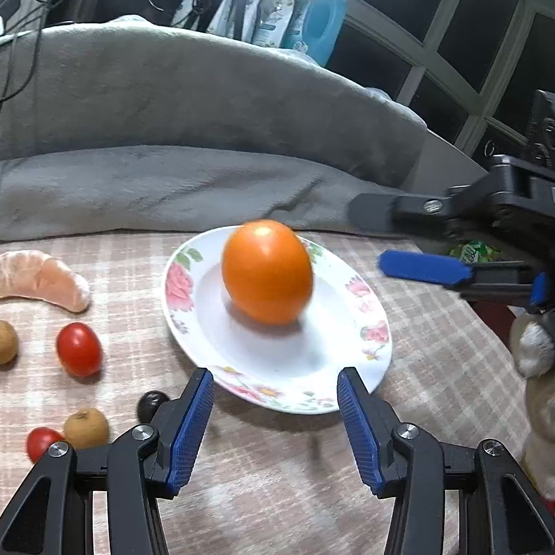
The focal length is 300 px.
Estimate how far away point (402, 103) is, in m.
1.152
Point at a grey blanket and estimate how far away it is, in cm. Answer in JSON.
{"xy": [166, 134], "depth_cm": 26.2}
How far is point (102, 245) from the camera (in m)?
0.242
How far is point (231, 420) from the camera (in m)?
0.173
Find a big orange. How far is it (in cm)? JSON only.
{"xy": [267, 272], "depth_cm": 19.4}
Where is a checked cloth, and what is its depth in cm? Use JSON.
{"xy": [283, 509], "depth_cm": 13.9}
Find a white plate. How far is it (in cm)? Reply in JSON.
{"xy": [368, 363], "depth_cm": 20.9}
